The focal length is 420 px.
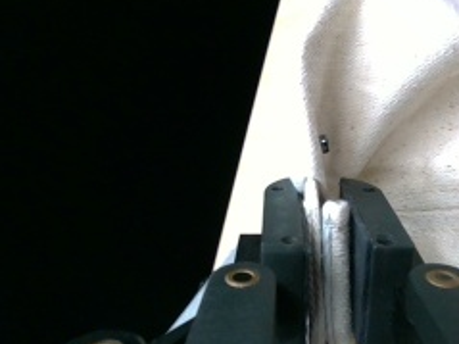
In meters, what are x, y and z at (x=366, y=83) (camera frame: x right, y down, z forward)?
(0.046, -0.030, 0.137)

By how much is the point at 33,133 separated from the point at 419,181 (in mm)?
1062

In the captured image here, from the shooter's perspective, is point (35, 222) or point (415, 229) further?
point (35, 222)

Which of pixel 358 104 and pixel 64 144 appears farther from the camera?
pixel 64 144

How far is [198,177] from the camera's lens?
49.82 inches

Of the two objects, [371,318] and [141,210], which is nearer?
[371,318]

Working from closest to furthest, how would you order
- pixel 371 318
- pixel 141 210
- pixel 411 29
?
pixel 371 318 < pixel 411 29 < pixel 141 210

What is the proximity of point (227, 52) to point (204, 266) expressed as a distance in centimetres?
65.2

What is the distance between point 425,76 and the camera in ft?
0.435

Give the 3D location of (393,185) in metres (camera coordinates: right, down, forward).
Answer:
(0.066, 0.005, 0.161)

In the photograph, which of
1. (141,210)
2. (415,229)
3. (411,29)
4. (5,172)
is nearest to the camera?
(411,29)

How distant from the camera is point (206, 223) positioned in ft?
4.206

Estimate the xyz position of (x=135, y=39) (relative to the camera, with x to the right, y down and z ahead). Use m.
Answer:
(-0.245, -0.353, 1.165)

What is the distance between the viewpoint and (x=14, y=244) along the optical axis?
105.9 centimetres

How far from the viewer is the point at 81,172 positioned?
3.672 feet

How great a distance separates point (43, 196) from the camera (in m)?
1.082

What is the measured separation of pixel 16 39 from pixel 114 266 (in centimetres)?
60.2

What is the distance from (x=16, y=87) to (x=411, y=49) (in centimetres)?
108.1

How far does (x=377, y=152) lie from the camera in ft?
0.521

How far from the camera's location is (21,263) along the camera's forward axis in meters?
1.067

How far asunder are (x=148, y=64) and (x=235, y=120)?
0.300 metres

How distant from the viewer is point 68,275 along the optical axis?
3.660 feet
